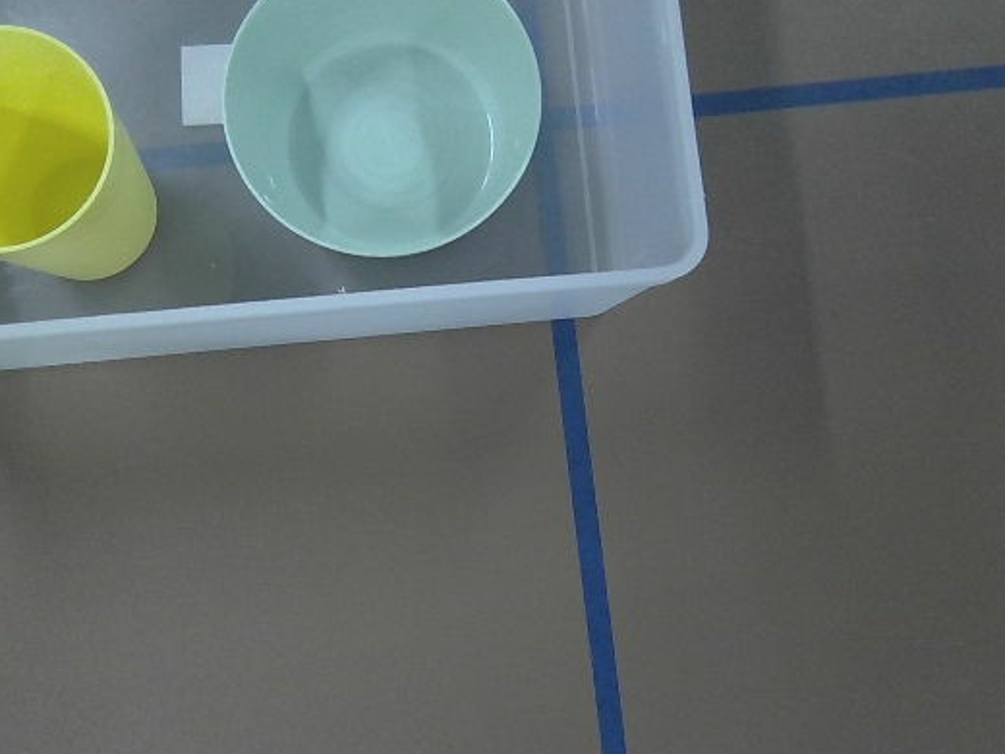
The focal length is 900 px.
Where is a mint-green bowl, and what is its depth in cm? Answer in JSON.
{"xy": [385, 86], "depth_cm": 38.2}
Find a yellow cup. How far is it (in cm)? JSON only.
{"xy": [12, 161], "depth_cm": 35.6}
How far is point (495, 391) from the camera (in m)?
0.375
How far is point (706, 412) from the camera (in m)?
0.376
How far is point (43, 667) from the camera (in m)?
0.364
